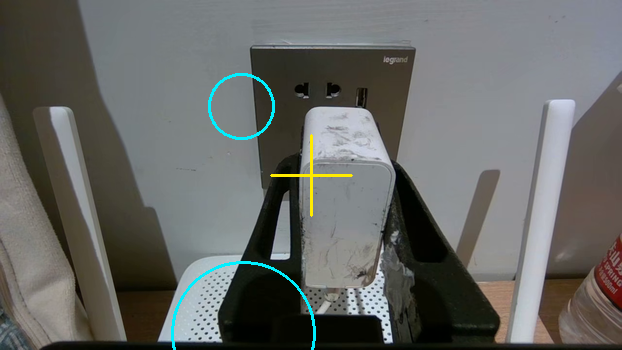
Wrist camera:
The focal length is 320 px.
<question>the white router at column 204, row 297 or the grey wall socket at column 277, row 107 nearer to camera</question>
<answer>The grey wall socket.</answer>
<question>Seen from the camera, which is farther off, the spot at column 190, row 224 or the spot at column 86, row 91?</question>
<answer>The spot at column 190, row 224.</answer>
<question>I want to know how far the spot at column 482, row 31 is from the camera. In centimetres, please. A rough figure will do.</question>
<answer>17 cm.</answer>
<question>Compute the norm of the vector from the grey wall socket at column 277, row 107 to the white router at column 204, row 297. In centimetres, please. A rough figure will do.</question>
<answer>14 cm.</answer>
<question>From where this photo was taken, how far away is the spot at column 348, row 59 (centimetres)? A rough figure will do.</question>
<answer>16 cm.</answer>
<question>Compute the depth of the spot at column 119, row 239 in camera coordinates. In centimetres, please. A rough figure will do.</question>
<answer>23 cm.</answer>
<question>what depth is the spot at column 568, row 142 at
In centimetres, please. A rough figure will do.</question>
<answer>14 cm.</answer>
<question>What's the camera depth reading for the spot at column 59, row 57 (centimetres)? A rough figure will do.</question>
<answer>17 cm.</answer>
